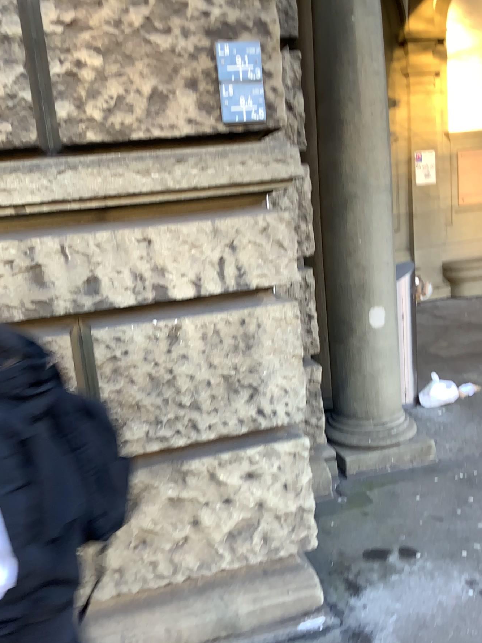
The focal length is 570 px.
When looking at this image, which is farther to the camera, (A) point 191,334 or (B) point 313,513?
(B) point 313,513

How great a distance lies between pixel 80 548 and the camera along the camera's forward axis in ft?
4.71

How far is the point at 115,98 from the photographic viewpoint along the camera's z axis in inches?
68.1

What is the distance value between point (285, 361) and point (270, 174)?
25.4 inches

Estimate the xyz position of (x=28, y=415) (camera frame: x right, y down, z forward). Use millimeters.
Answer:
(-377, 167, 1015)

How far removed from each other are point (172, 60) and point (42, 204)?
59 cm

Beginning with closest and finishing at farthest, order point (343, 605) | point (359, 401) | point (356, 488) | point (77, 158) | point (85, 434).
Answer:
point (85, 434), point (77, 158), point (343, 605), point (356, 488), point (359, 401)

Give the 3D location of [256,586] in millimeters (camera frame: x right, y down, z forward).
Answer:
(58, 999, 2165)

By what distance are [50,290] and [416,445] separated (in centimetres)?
255

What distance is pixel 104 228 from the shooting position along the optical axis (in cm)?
179

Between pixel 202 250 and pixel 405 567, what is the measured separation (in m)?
1.63

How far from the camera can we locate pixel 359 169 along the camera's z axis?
314 centimetres

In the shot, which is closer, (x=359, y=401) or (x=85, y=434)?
(x=85, y=434)

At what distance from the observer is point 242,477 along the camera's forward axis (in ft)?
6.73

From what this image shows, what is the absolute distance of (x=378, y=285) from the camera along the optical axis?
3244 millimetres

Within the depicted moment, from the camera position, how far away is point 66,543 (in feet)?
3.47

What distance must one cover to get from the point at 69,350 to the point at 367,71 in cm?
245

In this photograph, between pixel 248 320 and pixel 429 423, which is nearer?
pixel 248 320

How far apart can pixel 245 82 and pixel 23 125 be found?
0.69 meters

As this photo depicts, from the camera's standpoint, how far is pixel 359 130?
310 centimetres

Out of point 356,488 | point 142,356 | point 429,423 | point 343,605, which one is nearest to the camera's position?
point 142,356

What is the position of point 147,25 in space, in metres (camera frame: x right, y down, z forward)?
(-0.28, -0.89, 1.71)

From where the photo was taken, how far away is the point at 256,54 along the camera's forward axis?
5.90 feet
